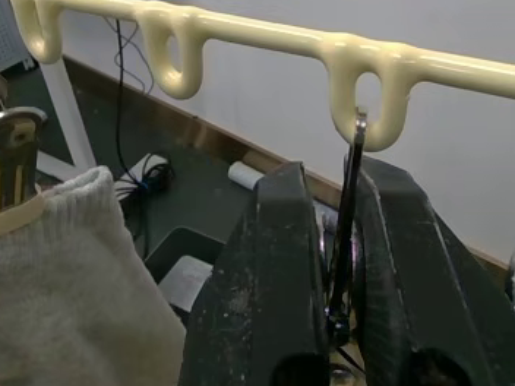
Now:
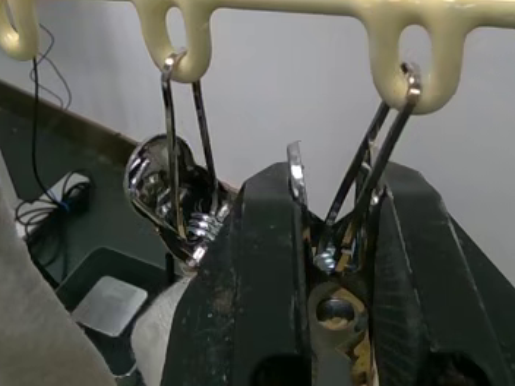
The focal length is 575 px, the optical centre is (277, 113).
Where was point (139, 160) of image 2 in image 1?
moved
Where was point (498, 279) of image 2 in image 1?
on the gripper
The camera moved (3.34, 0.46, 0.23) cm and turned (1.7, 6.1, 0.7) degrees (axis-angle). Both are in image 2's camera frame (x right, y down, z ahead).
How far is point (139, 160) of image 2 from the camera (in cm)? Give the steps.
In image 1: it moved, so can't triangulate
Depth by eye: about 15.6 cm
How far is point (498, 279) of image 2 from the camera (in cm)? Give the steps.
In image 1: it moves with the camera, so can't triangulate
Depth by eye: about 7.1 cm
